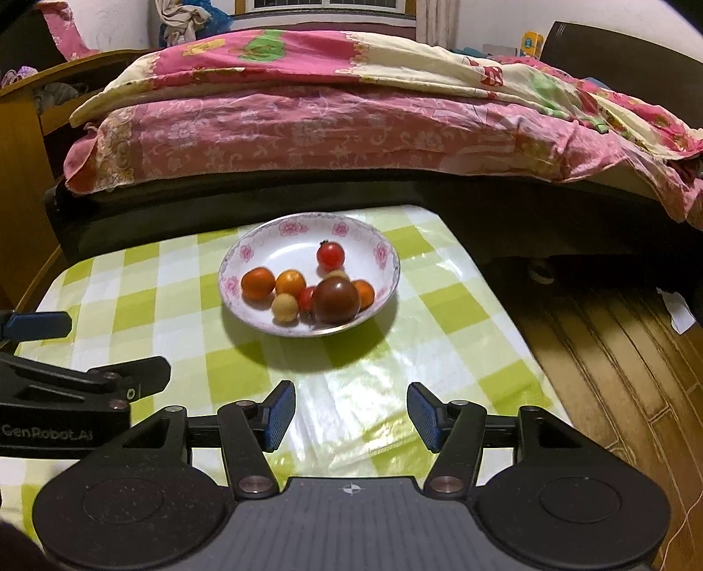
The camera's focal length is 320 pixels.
| more distant: the wooden floor near (615, 351) or the bed near (352, 123) | the wooden floor |
| more distant: pixel (414, 88) or pixel (390, 349) | pixel (414, 88) |
| more distant: pixel (516, 181) or pixel (366, 72) | pixel (516, 181) |
| depth at pixel (297, 222) | 36.8 centimetres |
| 3D distance between the bed near (352, 123) and the wooden floor near (615, 351) | 77.4 centimetres |
| pixel (84, 195) distance from lens | 31.7 centimetres |
| depth to pixel (313, 81) | 33.9 centimetres |
